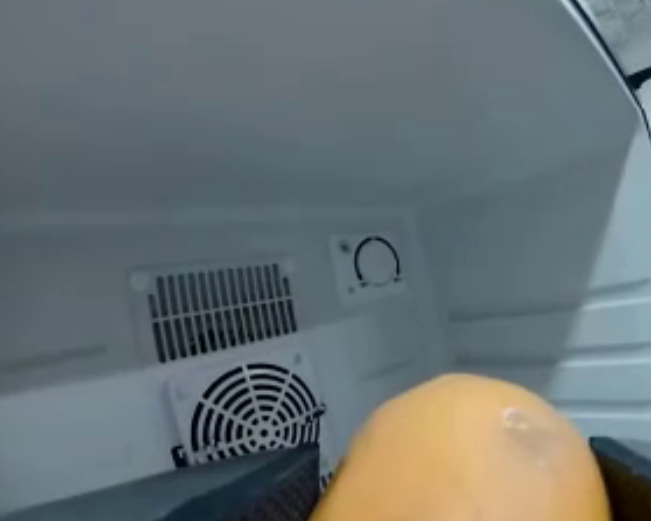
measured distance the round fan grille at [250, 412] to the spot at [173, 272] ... 4 inches.
